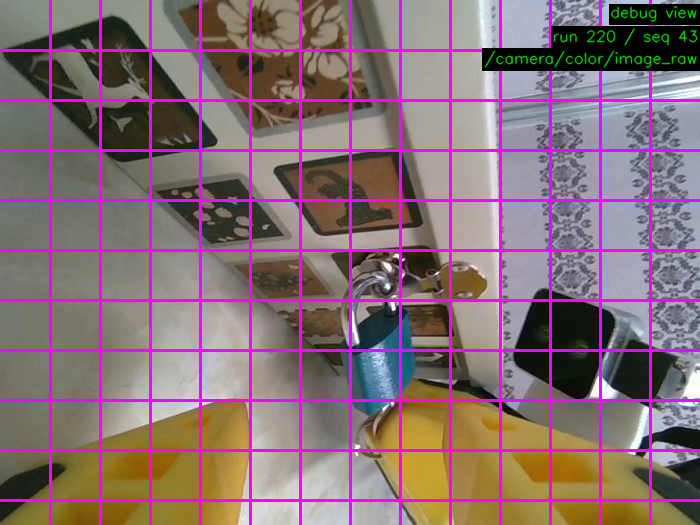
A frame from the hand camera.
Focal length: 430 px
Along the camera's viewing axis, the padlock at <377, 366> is 4.9 in out.
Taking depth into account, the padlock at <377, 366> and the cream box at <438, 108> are 3.0 in apart.
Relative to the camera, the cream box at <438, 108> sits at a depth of 2.9 in.
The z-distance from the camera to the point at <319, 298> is 6.0 in.
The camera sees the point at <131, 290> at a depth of 4.1 in.
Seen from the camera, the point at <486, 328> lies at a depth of 5.9 in.
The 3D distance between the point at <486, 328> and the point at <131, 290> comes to 4.4 in.
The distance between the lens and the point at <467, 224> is 4.0 in.
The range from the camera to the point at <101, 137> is 3.7 in.
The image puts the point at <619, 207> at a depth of 26.8 in.
